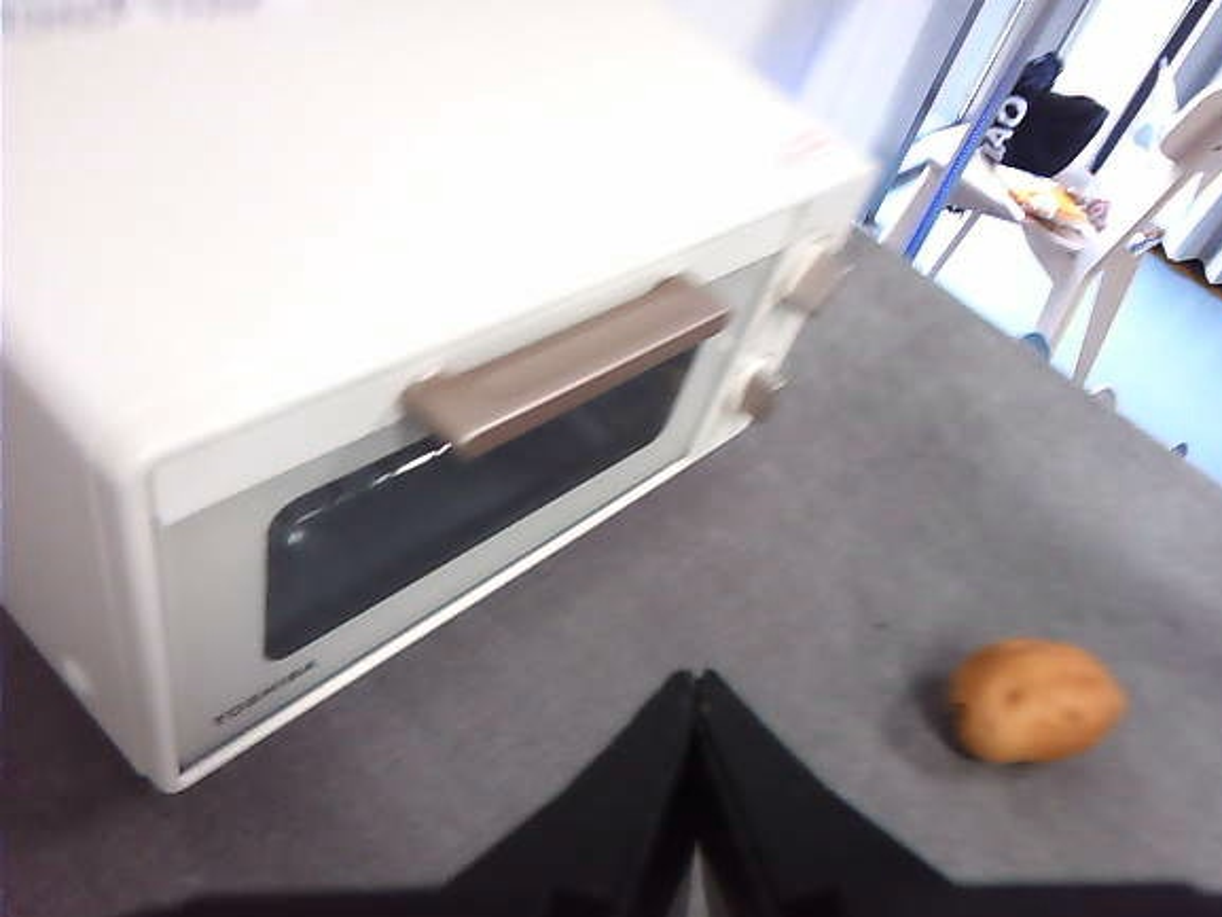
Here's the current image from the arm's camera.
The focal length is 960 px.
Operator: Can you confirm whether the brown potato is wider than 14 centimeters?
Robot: no
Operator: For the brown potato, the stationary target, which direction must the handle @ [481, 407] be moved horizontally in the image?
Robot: right
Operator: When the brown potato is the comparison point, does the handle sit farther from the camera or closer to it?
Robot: closer
